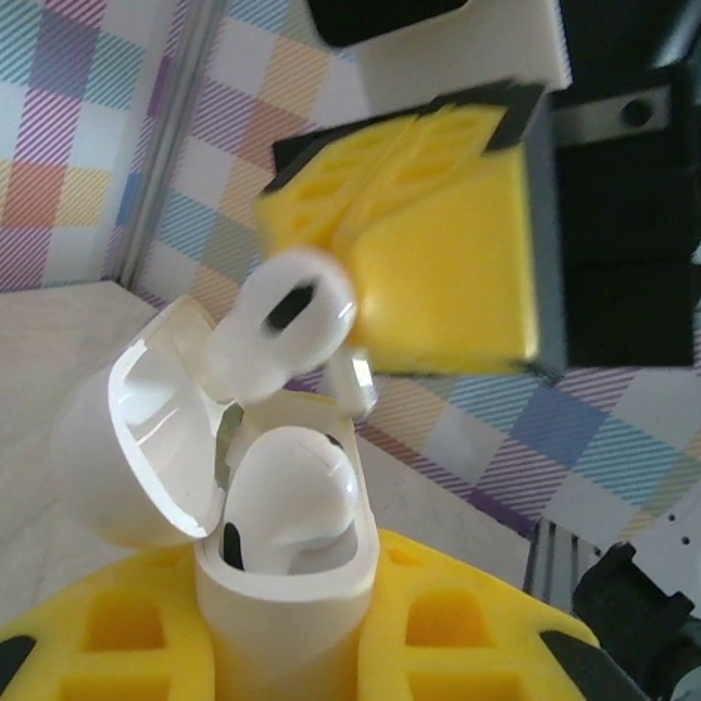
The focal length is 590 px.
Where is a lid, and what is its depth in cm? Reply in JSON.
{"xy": [133, 434], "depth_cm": 6.1}
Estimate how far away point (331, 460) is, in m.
0.065
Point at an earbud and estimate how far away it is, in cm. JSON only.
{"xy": [293, 494], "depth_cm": 6.4}
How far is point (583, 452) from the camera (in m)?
0.738
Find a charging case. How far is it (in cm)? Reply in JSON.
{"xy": [293, 613], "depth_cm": 5.7}
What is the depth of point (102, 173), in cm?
85.5
